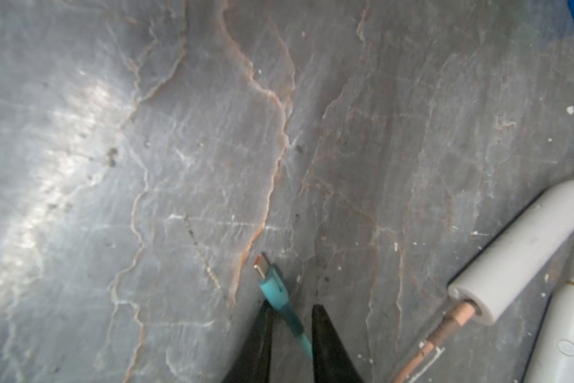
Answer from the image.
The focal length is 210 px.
Is the toothbrush seen at <494, 280> positioned on the right of my jaws?
Answer:
Yes.
If the robot picked up the toothbrush seen at <494, 280>, would it need to carry it left or right to reach the teal plug seen at <271, 283>?
Answer:
Left.
do the fingertips overshoot the toothbrush seen at <494, 280> when the gripper goes 3.6 centimeters forward?
Answer:
Yes.
